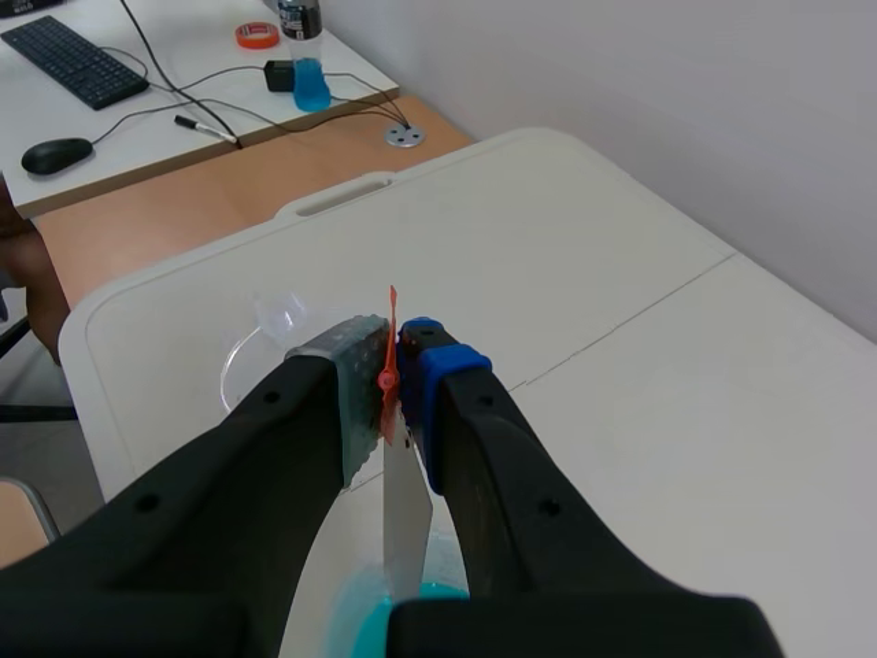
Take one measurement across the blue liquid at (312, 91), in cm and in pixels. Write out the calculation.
True span ≈ 8.9 cm
Opposite edges: (312, 59), (312, 111)
Span in the image = 111 − 59 = 52 px
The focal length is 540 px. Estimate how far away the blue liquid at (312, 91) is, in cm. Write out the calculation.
Distance from the camera = focal length × true span ÷ span in the image = 540 × 8.9 ÷ 52 = 92.4 cm
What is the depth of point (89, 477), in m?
1.272
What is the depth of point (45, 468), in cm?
128.6
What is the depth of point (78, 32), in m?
1.139
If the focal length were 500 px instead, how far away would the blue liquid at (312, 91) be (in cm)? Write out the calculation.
Distance from the camera = focal length × true span ÷ span in the image = 500 × 8.9 ÷ 52 = 85.6 cm
